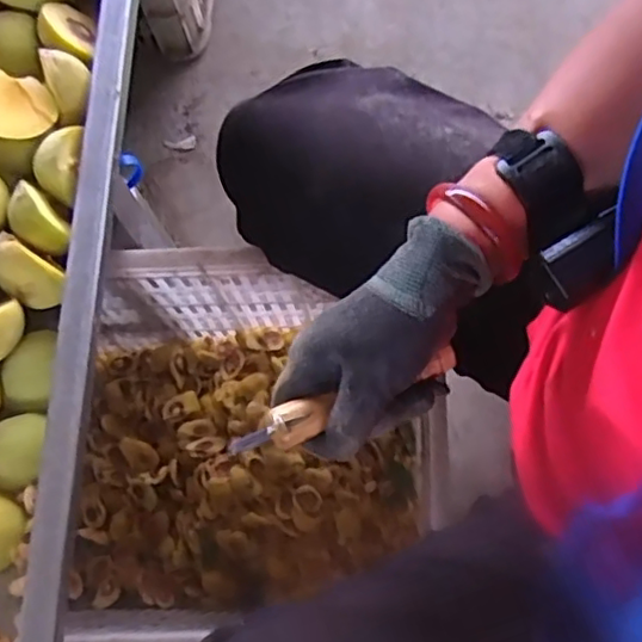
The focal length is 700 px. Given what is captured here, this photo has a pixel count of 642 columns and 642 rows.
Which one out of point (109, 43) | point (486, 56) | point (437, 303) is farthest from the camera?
point (486, 56)

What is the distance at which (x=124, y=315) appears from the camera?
0.829 metres

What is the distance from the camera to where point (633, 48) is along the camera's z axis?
1.190ft

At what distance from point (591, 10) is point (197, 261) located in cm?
72.5

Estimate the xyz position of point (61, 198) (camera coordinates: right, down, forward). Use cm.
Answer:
(-18.3, -8.3, 53.6)

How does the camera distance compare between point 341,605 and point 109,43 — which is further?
point 109,43

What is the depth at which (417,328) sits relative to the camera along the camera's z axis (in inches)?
14.42

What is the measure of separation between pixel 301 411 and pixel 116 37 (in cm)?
34.3

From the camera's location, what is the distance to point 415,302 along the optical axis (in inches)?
14.27

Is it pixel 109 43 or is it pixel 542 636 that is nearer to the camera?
pixel 542 636

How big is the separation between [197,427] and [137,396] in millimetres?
95

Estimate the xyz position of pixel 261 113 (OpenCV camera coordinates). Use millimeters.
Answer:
(-44, -167, 611)

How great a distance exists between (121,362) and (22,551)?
427 millimetres

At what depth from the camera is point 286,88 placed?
1.992 ft

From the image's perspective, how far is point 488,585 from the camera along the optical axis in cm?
40.6

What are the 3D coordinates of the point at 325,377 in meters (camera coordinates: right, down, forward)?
(0.005, 0.033, 0.375)

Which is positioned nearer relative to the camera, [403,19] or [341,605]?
[341,605]

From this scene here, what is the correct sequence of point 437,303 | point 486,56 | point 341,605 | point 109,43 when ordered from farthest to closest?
point 486,56
point 109,43
point 341,605
point 437,303

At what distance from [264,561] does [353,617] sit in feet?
1.075

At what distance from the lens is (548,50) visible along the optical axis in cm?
102.2

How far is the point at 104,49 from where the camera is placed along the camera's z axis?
1.819 feet

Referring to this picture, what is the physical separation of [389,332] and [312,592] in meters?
0.455

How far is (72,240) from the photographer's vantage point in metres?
0.510
